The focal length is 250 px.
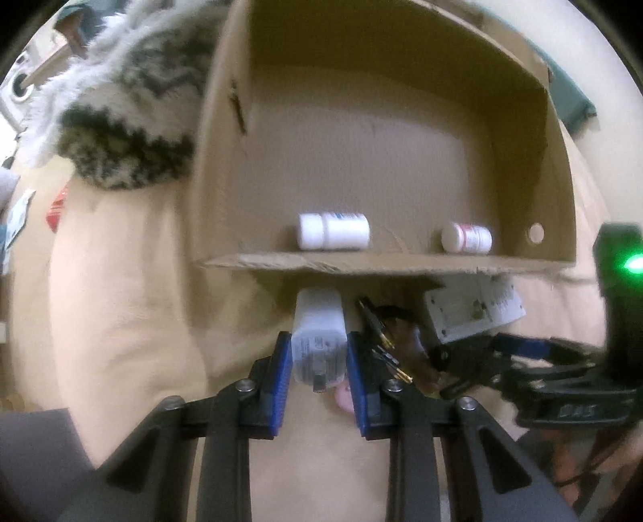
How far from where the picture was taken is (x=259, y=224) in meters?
0.174

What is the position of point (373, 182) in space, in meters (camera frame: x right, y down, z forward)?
(0.044, -0.073, 0.188)

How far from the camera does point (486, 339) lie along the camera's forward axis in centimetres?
16.7

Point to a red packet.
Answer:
(56, 209)

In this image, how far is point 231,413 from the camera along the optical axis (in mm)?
64

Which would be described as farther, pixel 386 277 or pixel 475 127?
pixel 475 127

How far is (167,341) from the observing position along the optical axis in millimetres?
145

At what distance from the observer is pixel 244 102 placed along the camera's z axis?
0.138m

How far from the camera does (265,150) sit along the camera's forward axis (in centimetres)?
17.1

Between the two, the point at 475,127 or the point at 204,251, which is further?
the point at 475,127

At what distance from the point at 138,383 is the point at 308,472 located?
0.461ft

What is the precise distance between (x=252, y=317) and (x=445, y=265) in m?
0.121

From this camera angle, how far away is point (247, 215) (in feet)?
0.567

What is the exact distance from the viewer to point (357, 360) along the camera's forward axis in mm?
98

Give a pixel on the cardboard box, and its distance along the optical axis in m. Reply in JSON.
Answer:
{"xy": [362, 265], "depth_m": 0.094}

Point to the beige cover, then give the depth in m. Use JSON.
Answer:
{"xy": [121, 301], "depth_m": 0.144}

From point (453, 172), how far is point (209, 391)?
279 millimetres

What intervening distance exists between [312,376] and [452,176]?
8.48 inches

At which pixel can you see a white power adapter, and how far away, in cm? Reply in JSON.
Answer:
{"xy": [320, 335], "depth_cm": 11.2}

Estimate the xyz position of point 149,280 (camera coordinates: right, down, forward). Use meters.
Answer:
(-0.124, 0.006, 0.152)

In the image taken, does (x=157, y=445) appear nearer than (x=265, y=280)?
Yes
